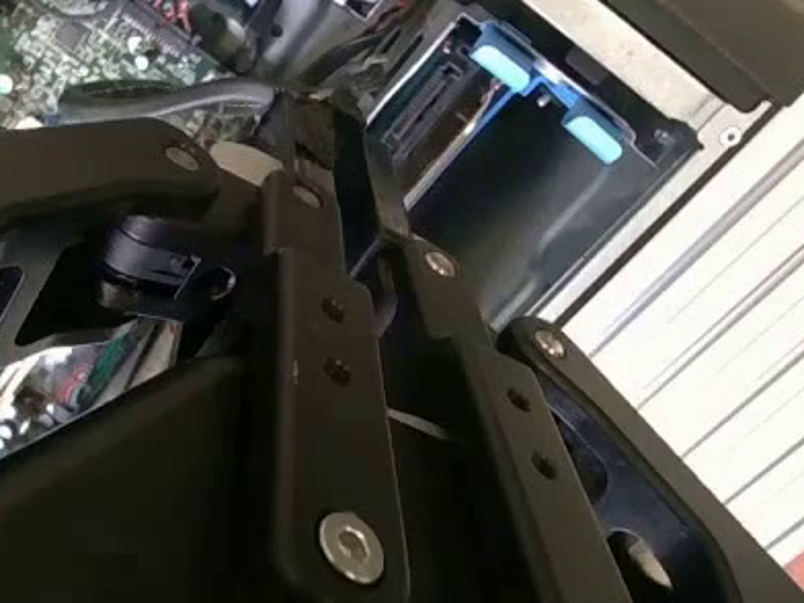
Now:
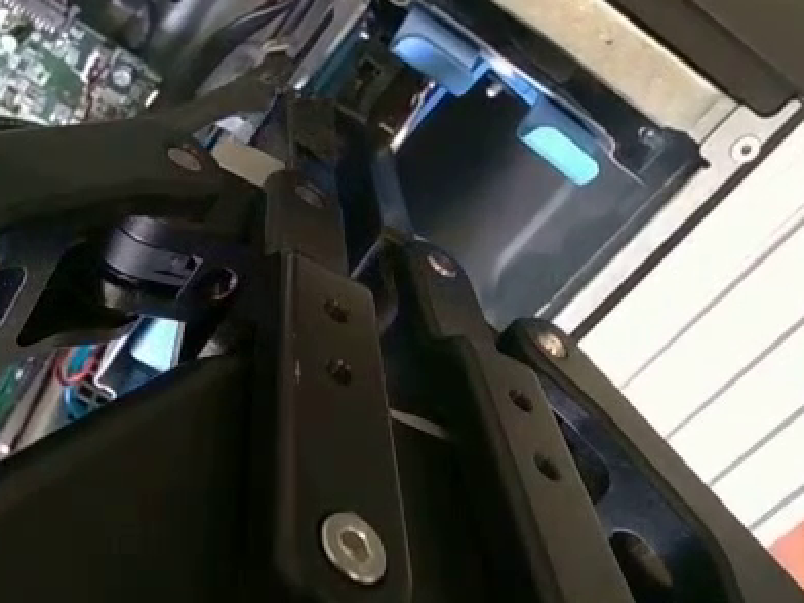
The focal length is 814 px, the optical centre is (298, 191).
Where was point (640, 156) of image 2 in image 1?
[655, 147]
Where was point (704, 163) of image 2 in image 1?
[700, 146]
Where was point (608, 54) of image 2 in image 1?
[628, 62]
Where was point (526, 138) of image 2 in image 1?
[568, 126]
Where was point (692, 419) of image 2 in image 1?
[712, 433]
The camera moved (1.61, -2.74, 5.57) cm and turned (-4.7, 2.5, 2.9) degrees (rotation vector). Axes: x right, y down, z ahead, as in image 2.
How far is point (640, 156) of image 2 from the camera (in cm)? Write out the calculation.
In image 1: (655, 147)
Lens distortion: small
Without the rotation = (655, 147) rotated by (4.7, -2.5, -2.9) degrees = (612, 64)
Parallax in y = 64 − 156 = -92 px
Pixels from centre = 64 − 191 = -127 px
Depth = (focal length × move down − pixels from centre × move ahead) / parallax = (814 × (-2.74) − (-127) × 5.57) / (-92) = (-2230.36 − (-707.39)) / (-92) = -1522.97 / (-92) = 16.6 cm
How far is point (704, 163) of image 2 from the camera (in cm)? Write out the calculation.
In image 1: (700, 146)
Lens distortion: small
Without the rotation = (700, 146) rotated by (4.7, -2.5, -2.9) degrees = (656, 61)
Parallax in y = 61 − 163 = -102 px
Pixels from centre = 61 − 191 = -130 px
Depth = (focal length × move down − pixels from centre × move ahead) / parallax = (814 × (-2.74) − (-130) × 5.57) / (-102) = (-2230.36 − (-724.1)) / (-102) = -1506.26 / (-102) = 14.8 cm
